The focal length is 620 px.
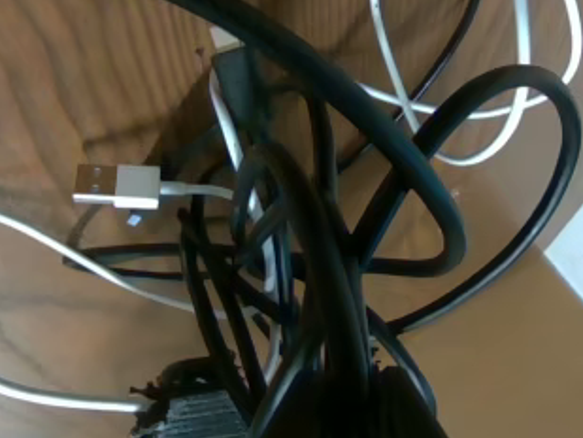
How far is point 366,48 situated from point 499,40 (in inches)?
3.68

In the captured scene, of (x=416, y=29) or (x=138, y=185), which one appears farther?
(x=416, y=29)

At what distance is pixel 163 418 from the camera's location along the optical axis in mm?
155

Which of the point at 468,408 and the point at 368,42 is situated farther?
the point at 468,408

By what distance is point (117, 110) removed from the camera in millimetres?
201

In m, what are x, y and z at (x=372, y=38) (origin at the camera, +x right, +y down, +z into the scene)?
(0.032, -0.072, 0.238)

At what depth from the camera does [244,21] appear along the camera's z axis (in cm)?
8.9

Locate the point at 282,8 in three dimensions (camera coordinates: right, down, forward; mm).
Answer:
(-3, -69, 198)

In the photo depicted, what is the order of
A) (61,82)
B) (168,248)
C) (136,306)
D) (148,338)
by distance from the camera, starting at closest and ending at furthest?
(61,82), (168,248), (136,306), (148,338)

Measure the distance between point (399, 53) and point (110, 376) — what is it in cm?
27.2

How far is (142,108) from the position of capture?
206 millimetres

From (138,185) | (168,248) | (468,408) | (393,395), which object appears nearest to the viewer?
(393,395)

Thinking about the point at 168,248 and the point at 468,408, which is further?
the point at 468,408

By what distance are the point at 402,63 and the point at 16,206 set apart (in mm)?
164

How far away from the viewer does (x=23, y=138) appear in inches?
7.50

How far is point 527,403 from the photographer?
92.6cm

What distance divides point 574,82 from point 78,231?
1.105ft

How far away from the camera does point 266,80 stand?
0.215 metres

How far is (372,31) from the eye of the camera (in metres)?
0.234

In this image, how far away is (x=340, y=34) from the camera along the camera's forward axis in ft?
0.740

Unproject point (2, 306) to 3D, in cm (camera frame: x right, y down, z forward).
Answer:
(-11.7, 3.5, 26.4)

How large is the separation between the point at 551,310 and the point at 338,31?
88.8cm

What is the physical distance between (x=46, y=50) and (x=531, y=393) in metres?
0.934
